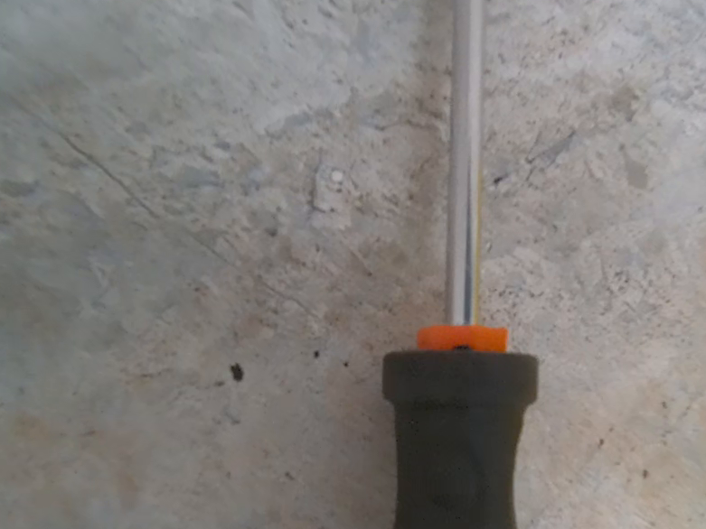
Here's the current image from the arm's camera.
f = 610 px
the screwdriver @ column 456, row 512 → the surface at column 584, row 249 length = 0.06 m
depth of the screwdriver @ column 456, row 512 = 0.08 m
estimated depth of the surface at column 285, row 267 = 0.10 m
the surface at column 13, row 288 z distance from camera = 0.10 m
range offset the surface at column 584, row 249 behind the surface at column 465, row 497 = 0.03 m
